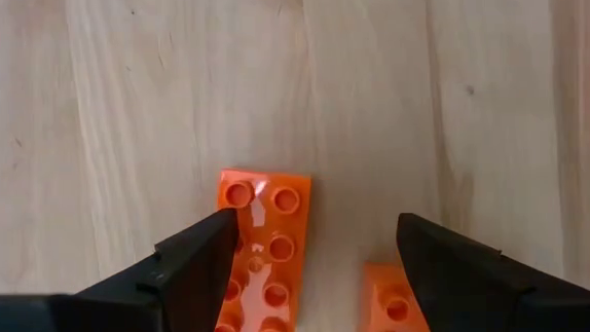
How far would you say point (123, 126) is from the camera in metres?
0.13

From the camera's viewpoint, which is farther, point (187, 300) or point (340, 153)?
point (340, 153)

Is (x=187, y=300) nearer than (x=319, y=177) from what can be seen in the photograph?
Yes

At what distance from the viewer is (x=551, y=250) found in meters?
0.13

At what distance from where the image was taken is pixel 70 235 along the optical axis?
0.13 metres

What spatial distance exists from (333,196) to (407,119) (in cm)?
4.1

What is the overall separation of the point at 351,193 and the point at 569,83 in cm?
9.3

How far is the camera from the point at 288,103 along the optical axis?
0.421 feet

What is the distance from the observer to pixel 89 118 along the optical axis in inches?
5.08

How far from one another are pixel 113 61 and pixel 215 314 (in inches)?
4.04

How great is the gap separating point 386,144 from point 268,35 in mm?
61

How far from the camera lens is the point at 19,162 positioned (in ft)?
0.43

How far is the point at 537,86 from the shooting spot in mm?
127

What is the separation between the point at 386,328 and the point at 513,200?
0.229ft

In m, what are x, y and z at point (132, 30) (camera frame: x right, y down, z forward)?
(-0.063, -0.052, 0.127)

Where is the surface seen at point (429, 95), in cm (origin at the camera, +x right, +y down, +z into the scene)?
(5.1, -2.7, 12.8)

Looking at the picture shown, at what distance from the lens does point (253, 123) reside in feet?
0.42

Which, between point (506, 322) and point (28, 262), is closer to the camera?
point (506, 322)

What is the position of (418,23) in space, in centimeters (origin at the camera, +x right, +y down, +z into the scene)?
(4.7, -5.4, 12.7)

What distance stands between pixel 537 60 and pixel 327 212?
0.10 meters

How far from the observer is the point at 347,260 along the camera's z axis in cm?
13.0
